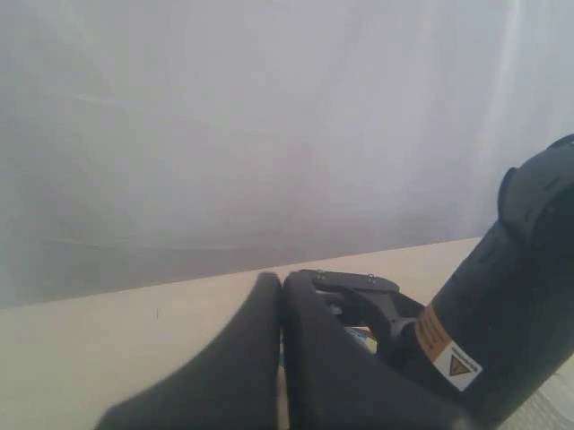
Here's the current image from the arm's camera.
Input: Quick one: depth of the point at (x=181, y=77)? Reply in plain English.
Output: Approximately 69.4 cm.
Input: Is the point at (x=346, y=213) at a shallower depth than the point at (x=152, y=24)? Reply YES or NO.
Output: NO.
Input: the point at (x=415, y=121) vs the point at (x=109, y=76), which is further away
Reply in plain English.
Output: The point at (x=415, y=121) is farther.
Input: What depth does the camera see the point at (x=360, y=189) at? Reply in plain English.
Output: The depth is 90.6 cm.
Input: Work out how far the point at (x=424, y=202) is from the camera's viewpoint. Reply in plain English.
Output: Roughly 98.5 cm from the viewpoint.
